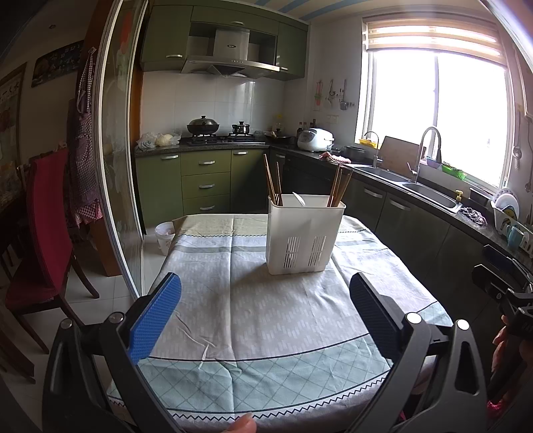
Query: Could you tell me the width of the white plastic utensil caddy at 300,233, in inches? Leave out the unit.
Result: 5.5
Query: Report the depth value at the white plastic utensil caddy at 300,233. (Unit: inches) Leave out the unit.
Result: 14.9
